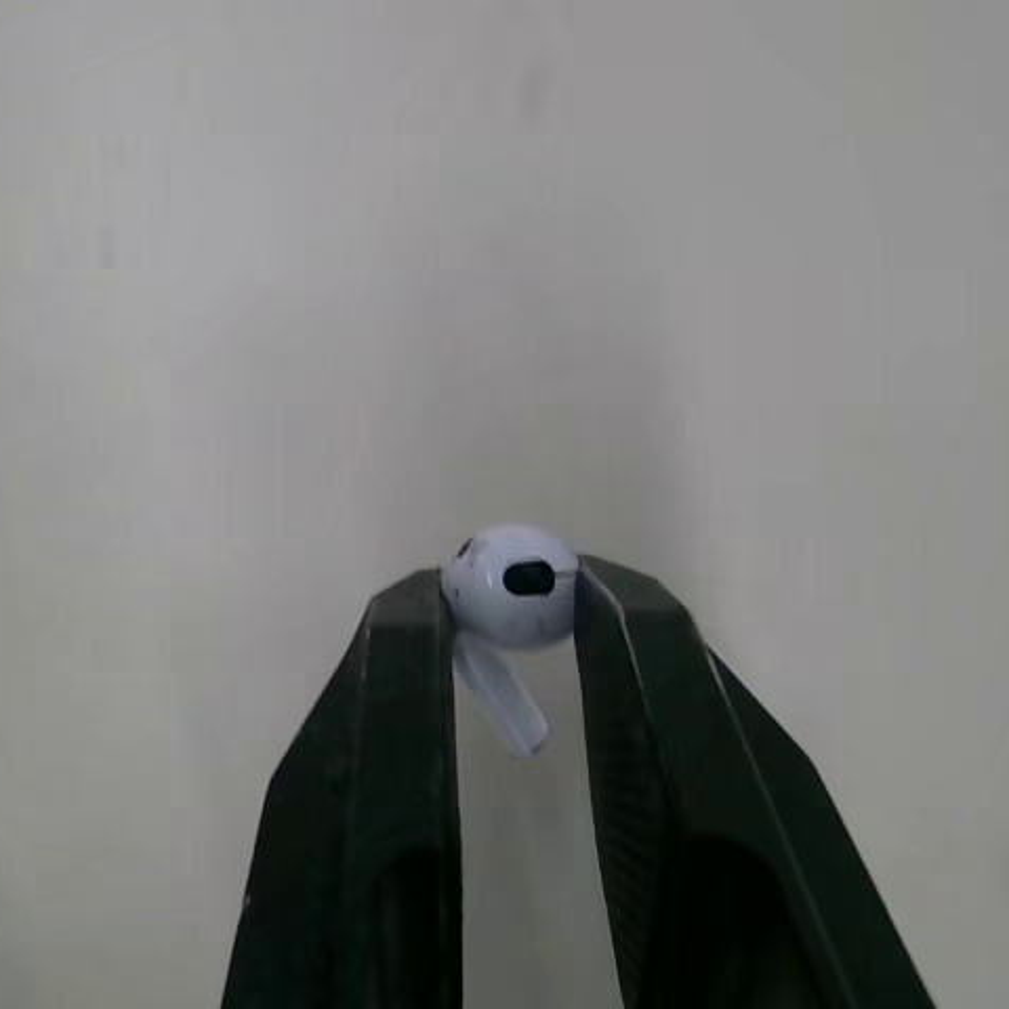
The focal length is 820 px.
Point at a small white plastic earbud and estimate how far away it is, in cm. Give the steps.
Pixel: (507, 583)
Edges: (497, 731), (513, 525)
Size in pixels = √((513 - 497)² + (731 - 525)²) = 207 px
Actual size ≈ 2.5 cm
Depth = focal length · actual size / size in pixels = 820 · 2.5 / 207 = 9.9 cm
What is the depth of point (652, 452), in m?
0.14
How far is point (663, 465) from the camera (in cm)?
14.5
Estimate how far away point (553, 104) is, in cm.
14.0
